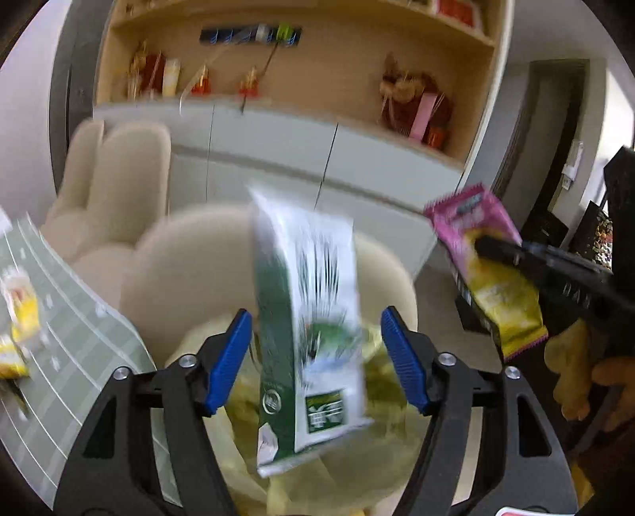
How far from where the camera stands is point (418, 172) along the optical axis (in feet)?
2.16

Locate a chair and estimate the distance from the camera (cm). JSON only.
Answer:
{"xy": [191, 270], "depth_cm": 22.5}

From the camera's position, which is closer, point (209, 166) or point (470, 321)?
point (209, 166)

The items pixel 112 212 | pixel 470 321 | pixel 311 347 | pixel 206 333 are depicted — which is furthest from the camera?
pixel 470 321

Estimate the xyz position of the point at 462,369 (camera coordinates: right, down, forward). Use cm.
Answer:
(4.8, 3.8, 6.3)

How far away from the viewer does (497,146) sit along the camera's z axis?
5.354 feet

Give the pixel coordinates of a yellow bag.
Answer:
[381, 445]

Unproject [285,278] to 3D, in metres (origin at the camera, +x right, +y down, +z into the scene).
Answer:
(-0.013, 0.011, 0.105)

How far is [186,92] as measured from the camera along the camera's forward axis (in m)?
0.83

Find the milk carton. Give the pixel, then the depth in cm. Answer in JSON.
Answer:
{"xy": [310, 330], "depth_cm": 10.4}

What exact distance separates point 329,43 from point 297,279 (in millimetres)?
1022

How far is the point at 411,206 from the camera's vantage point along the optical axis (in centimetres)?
72.3

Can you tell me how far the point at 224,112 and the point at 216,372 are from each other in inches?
31.70

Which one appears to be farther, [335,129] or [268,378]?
[335,129]

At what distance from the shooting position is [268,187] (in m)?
0.77

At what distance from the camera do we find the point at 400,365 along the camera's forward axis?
0.08m

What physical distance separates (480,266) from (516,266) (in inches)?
1.16

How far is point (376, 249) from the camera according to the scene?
0.27 m

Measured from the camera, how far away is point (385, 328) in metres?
0.10

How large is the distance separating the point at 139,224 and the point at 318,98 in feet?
2.65
